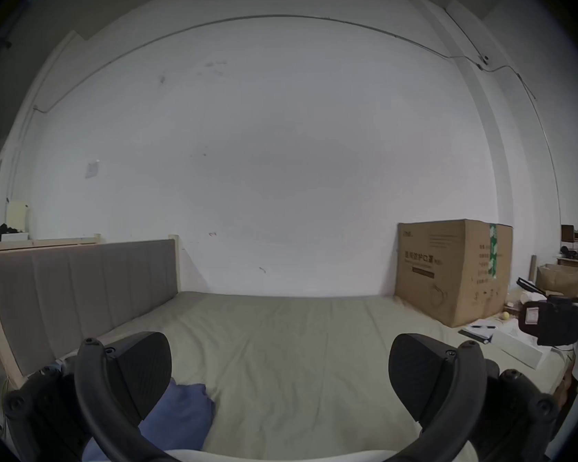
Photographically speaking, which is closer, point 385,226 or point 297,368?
point 297,368

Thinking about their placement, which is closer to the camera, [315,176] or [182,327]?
[182,327]

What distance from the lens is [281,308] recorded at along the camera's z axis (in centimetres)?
98.7

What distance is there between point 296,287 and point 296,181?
68.5 cm

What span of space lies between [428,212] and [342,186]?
0.713 metres

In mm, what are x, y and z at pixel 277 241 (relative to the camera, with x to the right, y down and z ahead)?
(-73, 68, 1225)

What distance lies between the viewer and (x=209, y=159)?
3.998 feet

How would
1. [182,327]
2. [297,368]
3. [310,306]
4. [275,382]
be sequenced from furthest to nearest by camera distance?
[310,306] → [182,327] → [297,368] → [275,382]

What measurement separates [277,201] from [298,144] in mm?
418

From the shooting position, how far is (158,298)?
0.890 m

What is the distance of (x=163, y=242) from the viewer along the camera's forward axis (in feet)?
3.302

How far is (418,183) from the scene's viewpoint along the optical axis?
48.61 inches

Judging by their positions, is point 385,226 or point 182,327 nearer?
point 182,327

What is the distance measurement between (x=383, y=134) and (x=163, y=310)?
1799mm

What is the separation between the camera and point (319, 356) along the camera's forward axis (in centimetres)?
54.7

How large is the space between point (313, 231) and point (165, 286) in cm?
97.5

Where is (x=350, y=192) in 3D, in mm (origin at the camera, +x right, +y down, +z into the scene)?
(400, -256, 1234)

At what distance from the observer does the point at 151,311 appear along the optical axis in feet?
2.585

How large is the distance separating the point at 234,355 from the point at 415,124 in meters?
1.890

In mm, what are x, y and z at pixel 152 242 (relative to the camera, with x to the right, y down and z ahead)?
(-739, 58, 898)

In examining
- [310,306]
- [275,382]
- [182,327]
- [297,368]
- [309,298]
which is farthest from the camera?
[309,298]

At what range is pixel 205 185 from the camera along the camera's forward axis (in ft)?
3.994

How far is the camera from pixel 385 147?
1235 millimetres
